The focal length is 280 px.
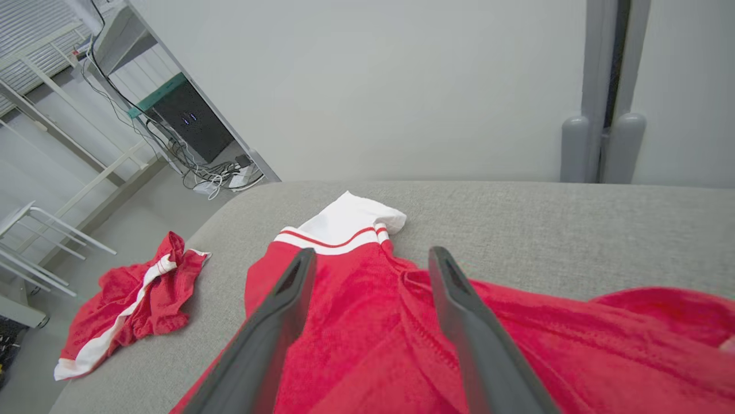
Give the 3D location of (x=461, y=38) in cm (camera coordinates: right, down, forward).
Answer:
(15.1, -30.1, 44.1)

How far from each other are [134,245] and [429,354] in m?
2.147

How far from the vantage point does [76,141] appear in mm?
1925

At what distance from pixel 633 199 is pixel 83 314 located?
61.0cm

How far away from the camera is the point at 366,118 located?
657mm

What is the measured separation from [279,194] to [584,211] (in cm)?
40.5

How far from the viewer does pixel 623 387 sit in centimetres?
12.9

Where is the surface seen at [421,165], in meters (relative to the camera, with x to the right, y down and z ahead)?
(0.133, -0.154, 0.687)

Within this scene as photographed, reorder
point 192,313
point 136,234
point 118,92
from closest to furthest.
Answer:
point 192,313 → point 118,92 → point 136,234

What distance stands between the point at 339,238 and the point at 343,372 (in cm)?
10.9

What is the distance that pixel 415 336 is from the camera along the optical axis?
175mm

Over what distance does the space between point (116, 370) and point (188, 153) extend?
1.765 metres

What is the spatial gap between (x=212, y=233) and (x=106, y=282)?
152mm

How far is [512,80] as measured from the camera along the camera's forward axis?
451 mm

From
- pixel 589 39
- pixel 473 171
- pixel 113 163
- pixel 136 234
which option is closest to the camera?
pixel 589 39

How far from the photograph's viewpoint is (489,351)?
71 mm

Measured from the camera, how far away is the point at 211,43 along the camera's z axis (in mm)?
713

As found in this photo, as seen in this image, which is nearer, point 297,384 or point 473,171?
point 297,384

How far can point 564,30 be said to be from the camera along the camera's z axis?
0.371m

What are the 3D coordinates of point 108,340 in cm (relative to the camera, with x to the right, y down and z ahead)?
(-31.6, 13.7, 33.4)

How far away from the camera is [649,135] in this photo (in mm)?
408

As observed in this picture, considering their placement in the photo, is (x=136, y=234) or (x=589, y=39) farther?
(x=136, y=234)

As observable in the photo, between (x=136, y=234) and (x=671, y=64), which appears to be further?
(x=136, y=234)
